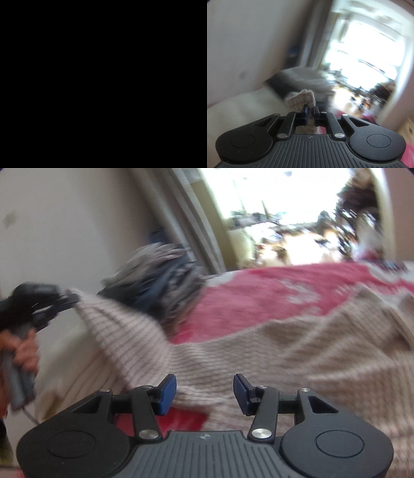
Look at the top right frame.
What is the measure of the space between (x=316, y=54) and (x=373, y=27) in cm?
236.1

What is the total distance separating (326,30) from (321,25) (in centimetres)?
11.1

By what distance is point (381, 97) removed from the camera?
1.604 metres

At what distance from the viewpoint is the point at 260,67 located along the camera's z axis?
3.569ft

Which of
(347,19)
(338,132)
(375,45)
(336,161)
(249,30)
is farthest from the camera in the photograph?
(375,45)

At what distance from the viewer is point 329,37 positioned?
5.432ft

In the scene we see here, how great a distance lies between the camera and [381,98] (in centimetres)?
159.5

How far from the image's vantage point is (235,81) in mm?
827

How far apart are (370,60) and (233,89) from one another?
334.4 cm

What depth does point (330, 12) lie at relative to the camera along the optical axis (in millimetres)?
1194

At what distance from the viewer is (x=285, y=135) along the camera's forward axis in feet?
0.199

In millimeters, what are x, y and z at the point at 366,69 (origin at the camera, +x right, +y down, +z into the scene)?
(1715, -507, 2657)

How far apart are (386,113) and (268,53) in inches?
80.72

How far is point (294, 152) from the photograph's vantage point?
46 millimetres

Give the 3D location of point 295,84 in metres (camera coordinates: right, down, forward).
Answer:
(-0.056, -0.006, 0.341)

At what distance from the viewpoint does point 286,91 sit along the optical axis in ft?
1.042

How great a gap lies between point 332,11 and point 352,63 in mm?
1967

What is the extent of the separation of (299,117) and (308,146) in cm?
4.9

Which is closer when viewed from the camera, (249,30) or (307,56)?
(249,30)

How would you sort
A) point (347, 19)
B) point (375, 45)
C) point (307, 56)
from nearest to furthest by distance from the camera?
point (307, 56)
point (347, 19)
point (375, 45)

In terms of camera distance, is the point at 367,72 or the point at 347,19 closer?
the point at 347,19

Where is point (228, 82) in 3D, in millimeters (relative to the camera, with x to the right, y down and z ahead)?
(-859, -31, 743)

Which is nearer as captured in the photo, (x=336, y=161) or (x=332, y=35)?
(x=336, y=161)
